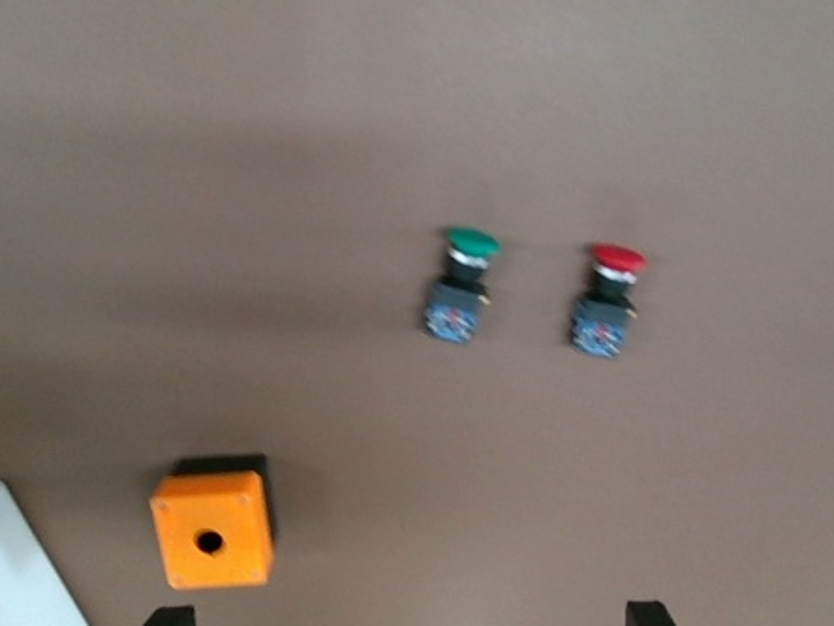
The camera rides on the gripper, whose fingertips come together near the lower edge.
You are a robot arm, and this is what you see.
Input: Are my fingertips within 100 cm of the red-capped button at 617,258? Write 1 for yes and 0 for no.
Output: 1
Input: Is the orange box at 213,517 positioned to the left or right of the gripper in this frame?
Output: left
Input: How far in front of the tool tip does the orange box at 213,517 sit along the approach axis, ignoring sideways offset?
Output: 14.2 in
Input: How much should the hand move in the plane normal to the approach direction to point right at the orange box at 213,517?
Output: 6.6 in left, then 4.1 in down
